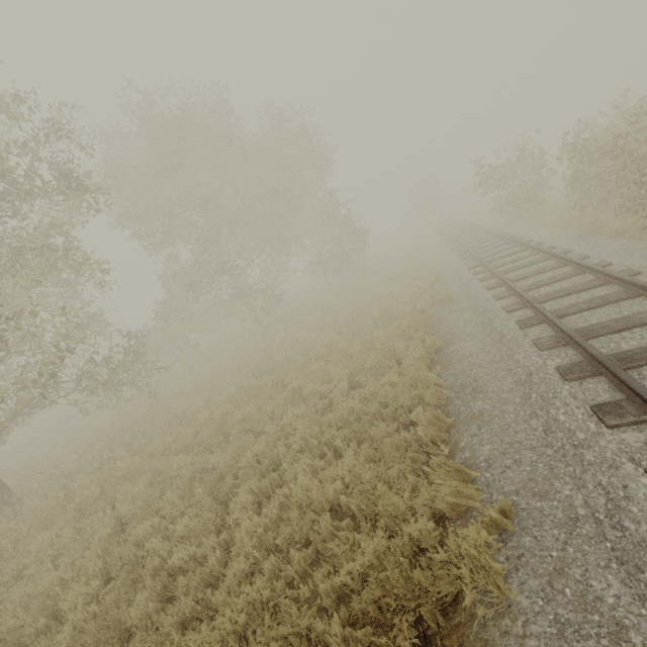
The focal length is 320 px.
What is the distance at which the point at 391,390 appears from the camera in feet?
22.5

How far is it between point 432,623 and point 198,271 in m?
16.7

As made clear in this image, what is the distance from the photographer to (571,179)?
13.1 metres

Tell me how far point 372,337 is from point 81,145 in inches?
382

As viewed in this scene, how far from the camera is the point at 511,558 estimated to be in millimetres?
3023

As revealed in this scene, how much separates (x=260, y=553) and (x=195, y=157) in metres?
18.1

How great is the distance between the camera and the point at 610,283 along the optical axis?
6.69 meters

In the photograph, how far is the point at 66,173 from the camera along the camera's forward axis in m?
8.38

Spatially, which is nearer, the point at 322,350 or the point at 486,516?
the point at 486,516

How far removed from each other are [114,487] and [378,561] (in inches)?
291

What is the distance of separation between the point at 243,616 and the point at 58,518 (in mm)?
7362

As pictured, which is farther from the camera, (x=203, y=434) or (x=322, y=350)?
(x=322, y=350)

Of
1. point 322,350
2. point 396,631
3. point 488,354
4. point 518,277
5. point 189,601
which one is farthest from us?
point 322,350

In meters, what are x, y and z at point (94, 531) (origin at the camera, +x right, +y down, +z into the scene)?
(-4.58, 4.16, 6.48)

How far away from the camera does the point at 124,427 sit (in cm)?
1261

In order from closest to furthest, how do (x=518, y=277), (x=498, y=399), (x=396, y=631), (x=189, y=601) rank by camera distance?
(x=396, y=631) → (x=189, y=601) → (x=498, y=399) → (x=518, y=277)

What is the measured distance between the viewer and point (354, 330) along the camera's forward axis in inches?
472

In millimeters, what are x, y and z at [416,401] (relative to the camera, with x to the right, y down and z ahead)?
(1862, 1577, 6512)

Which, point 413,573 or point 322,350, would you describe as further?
point 322,350

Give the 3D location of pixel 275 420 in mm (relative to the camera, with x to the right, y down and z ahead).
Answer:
(-1247, 2506, 8398)

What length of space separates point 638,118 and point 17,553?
22.3m

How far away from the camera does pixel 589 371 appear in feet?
14.8
